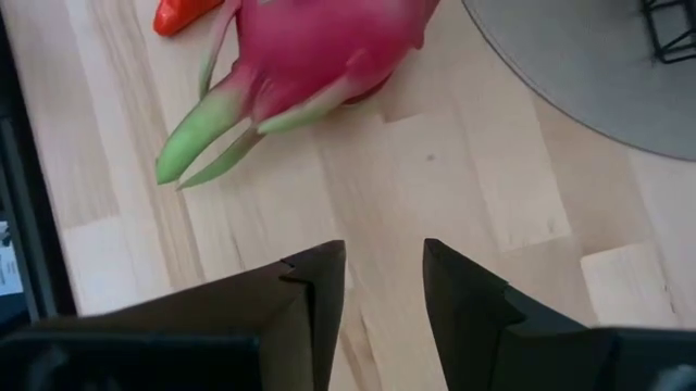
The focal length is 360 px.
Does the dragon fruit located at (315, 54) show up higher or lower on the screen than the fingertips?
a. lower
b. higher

b

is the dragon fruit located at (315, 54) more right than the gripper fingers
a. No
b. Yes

a

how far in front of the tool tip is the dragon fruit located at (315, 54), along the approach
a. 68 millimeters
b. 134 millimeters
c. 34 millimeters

a

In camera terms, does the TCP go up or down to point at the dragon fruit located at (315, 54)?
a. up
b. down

a

